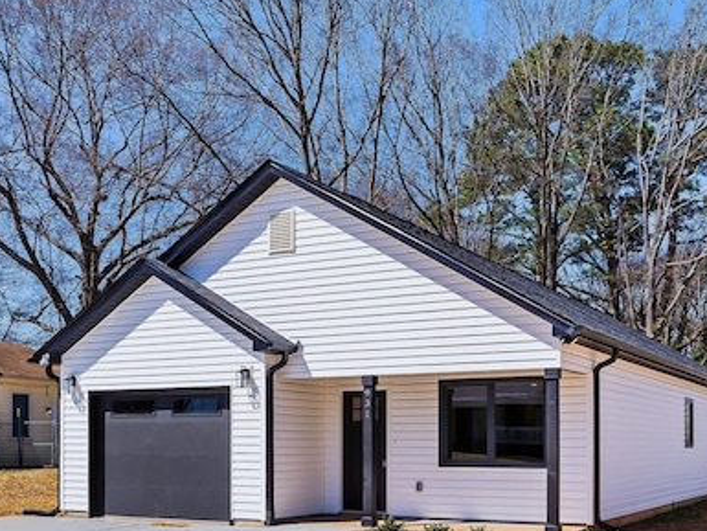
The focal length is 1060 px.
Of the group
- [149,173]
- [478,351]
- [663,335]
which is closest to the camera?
[478,351]

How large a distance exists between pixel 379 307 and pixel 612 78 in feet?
71.1

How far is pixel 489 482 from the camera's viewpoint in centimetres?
1575

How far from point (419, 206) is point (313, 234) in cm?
1925

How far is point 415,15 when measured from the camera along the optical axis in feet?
108

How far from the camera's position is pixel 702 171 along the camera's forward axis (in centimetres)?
3649

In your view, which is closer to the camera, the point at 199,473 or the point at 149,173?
the point at 199,473

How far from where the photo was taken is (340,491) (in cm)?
1756

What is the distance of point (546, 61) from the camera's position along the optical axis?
33.1 meters

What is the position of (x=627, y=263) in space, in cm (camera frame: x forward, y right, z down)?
(3693, 960, -6)

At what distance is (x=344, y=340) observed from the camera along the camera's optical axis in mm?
16386

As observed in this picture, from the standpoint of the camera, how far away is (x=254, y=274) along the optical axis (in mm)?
17645

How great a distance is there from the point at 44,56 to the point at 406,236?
1731 centimetres

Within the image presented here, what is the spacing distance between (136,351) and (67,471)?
103 inches

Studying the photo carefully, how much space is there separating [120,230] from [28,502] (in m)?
11.7

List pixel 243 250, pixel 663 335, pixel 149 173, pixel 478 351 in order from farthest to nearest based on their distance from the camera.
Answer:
1. pixel 663 335
2. pixel 149 173
3. pixel 243 250
4. pixel 478 351

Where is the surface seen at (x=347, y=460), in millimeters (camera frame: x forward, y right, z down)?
(17574, -88, 3212)

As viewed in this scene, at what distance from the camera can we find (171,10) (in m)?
30.4

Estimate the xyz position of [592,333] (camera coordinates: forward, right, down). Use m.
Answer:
(14.34, 3.25, 0.93)

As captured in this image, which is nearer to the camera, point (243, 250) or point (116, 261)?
point (243, 250)

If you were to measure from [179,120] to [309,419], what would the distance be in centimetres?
1598

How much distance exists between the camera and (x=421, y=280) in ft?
51.6
